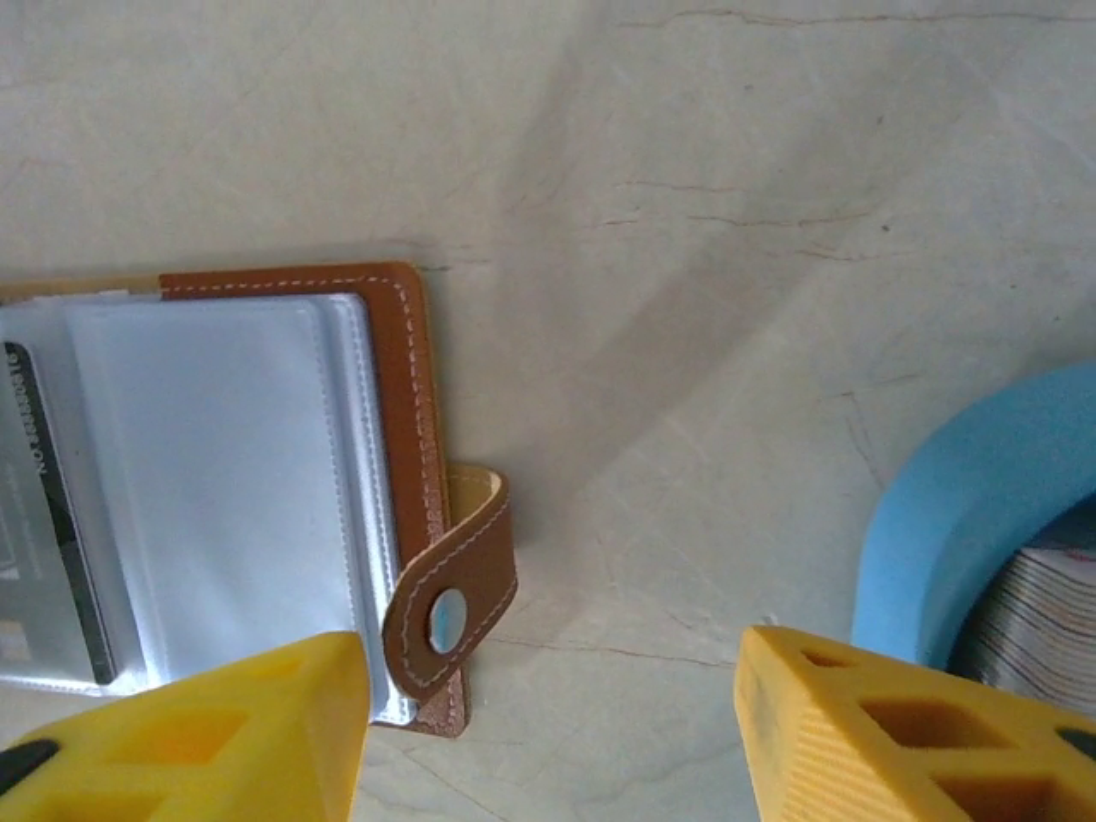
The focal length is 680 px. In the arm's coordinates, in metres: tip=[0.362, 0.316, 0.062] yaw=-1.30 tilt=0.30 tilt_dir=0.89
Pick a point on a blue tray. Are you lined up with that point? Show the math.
Blue tray: pixel (976, 516)
Where the gripper would land: (590, 538)
Offset right in the image ≈ 0.054 m
Offset up in the image ≈ 0.022 m
Image right, in the arm's axes = (cos(yaw), sin(yaw)) = (cos(-1.30), sin(-1.30)) = (0.267, -0.964)
Image up, in the arm's axes = (-sin(yaw), cos(yaw)) = (0.964, 0.267)
Move = offset right × image right + offset up × image up = 0.054 × (0.267, -0.964) + 0.022 × (0.964, 0.267) = (0.036, -0.046) m
New position = tip + move = (0.362, 0.316) + (0.036, -0.046) = (0.398, 0.270) m
Distance to move = √(0.036² + (-0.046)²) = 0.058 m
Lined up (within 0.02 m)? 0.058 ≥ 0.02, so no
